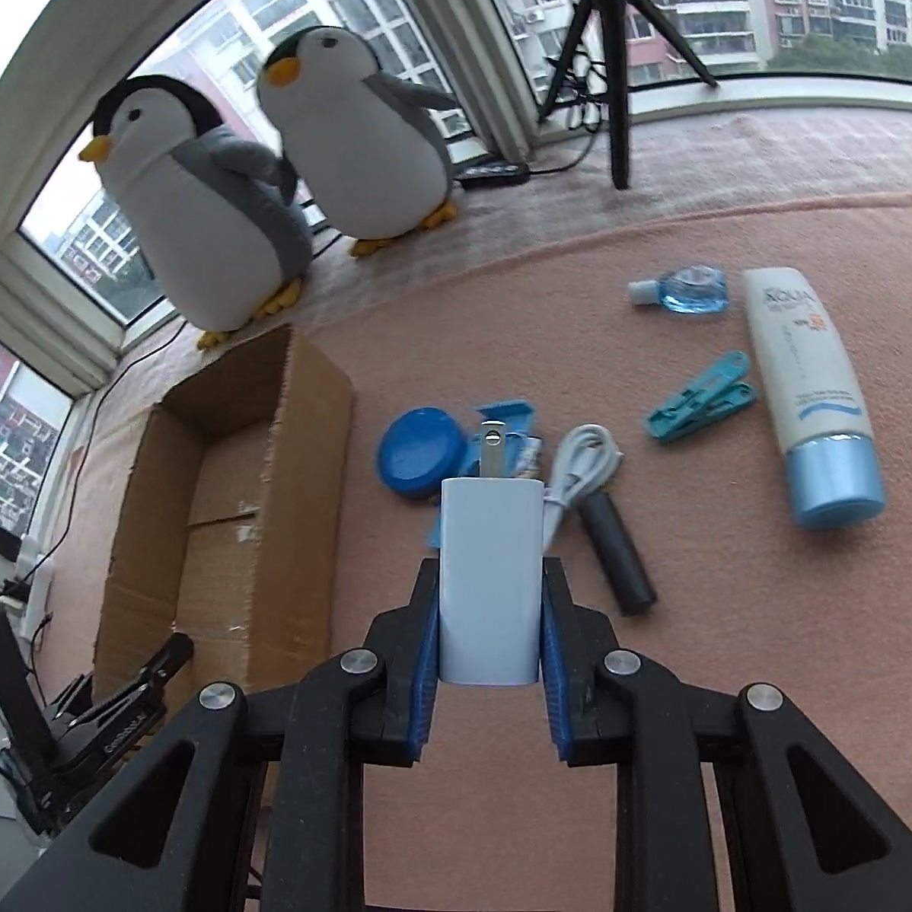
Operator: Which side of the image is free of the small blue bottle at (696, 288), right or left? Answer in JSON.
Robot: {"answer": "left"}
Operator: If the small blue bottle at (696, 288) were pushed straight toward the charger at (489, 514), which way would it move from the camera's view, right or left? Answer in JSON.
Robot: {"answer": "left"}
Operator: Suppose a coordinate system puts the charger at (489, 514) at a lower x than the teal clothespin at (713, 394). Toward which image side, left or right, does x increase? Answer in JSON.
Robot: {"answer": "right"}
